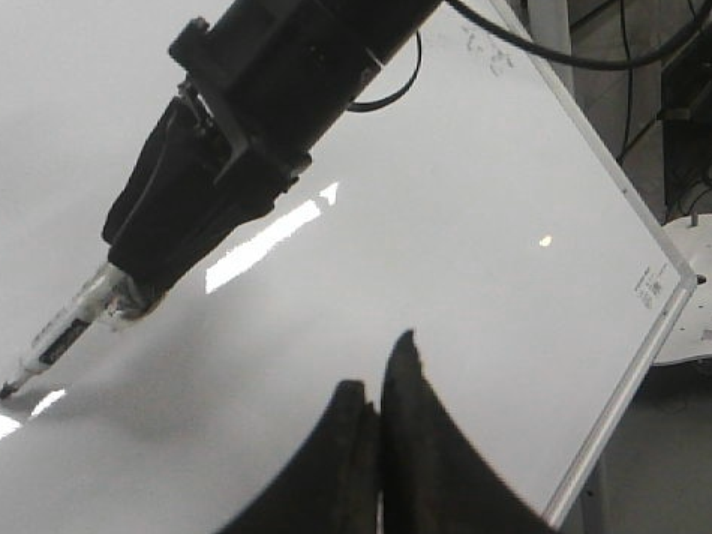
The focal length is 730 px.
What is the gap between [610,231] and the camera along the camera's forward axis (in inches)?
27.43

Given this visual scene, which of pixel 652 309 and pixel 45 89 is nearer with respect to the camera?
pixel 45 89

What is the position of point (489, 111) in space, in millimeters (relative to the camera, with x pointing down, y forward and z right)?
(-138, 650, 119)

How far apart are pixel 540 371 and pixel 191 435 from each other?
11.22 inches

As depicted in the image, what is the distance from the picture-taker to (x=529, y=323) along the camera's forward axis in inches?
22.82

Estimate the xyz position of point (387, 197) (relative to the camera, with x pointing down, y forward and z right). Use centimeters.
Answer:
(-5.2, 54.5, 2.3)

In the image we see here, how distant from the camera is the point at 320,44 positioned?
0.29m

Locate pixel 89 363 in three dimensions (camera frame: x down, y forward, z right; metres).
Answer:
(0.051, 0.396, -0.140)

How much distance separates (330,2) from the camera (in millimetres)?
289

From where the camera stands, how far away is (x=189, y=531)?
0.39m

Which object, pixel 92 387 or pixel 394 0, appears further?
pixel 92 387

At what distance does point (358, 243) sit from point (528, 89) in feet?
0.95

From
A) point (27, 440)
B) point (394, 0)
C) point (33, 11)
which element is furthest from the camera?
point (33, 11)

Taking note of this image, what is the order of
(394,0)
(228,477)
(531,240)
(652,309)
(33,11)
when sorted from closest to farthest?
(394,0), (228,477), (33,11), (531,240), (652,309)

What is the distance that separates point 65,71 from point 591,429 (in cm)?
47.4

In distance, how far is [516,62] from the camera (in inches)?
27.75

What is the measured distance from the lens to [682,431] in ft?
5.71

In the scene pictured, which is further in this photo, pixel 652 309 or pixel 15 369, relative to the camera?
pixel 652 309

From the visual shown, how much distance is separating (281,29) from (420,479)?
235 mm

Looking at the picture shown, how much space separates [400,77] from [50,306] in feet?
1.11

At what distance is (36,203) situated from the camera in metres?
0.41

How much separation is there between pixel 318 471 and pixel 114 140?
398 millimetres

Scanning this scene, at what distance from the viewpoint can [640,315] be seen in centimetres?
70.6
